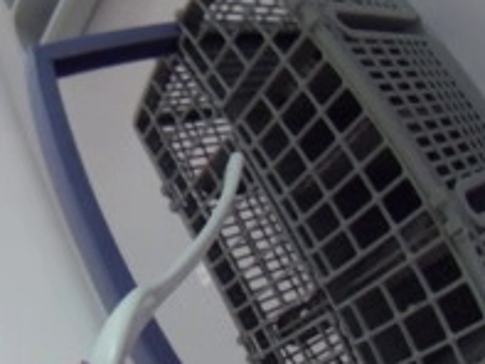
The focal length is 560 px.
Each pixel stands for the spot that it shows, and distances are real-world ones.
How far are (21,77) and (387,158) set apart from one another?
0.69 m

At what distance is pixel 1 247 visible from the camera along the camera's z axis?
2.366 feet

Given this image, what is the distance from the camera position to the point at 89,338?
0.72 metres

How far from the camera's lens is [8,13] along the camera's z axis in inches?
24.45

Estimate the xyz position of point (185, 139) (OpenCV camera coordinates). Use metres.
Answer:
(-0.031, -0.024, 0.312)

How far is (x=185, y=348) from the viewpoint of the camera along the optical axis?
0.57 meters

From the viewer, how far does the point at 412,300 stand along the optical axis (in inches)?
8.56

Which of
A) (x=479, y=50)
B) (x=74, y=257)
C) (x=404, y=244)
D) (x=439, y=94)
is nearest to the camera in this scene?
(x=404, y=244)

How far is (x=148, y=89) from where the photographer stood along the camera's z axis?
0.33 meters

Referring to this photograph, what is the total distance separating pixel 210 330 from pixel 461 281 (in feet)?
1.21

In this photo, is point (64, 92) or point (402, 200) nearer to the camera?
point (402, 200)

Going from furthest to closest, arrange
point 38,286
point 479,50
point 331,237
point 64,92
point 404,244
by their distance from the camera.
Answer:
point 38,286 > point 64,92 > point 479,50 > point 331,237 > point 404,244

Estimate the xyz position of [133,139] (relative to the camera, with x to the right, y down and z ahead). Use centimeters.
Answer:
(-11.1, -4.5, 57.3)

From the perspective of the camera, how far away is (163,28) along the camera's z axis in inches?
11.29

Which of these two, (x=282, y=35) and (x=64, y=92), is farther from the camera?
(x=64, y=92)

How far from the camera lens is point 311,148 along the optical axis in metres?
0.25

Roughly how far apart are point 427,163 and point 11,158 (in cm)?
72.6

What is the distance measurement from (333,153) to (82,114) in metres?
0.48

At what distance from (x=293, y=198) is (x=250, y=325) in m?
0.08

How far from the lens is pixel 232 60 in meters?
0.27

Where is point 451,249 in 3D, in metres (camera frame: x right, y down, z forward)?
(0.081, 0.023, 0.202)

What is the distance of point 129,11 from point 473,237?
424 mm

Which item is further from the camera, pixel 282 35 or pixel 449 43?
pixel 449 43
